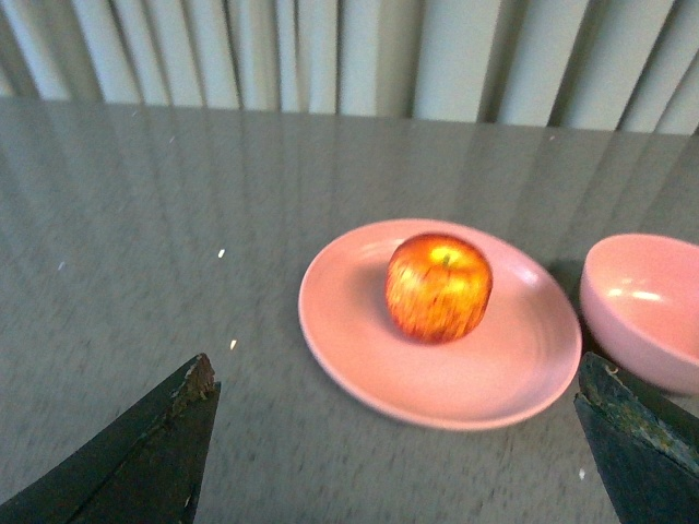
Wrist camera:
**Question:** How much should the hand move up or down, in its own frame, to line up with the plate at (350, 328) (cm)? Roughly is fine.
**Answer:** 12 centimetres down.

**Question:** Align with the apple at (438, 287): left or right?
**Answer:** Right.

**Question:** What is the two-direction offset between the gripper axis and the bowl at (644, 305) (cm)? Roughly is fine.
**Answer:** 23 centimetres right and 13 centimetres down.

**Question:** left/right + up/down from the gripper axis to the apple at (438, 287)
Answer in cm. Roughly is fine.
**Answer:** 5 centimetres right and 7 centimetres down.

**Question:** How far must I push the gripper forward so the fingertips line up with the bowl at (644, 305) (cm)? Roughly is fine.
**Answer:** ~21 centimetres.

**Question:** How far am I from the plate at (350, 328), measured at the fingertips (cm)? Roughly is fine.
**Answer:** ~21 centimetres.

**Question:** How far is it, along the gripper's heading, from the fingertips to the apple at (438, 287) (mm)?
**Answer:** ~144 millimetres.

